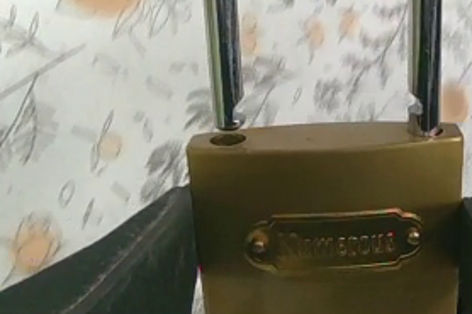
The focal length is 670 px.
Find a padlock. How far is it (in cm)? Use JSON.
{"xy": [326, 219], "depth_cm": 13.6}
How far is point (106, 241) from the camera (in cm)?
11.0
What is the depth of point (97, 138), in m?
0.262
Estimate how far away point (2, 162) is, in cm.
23.6
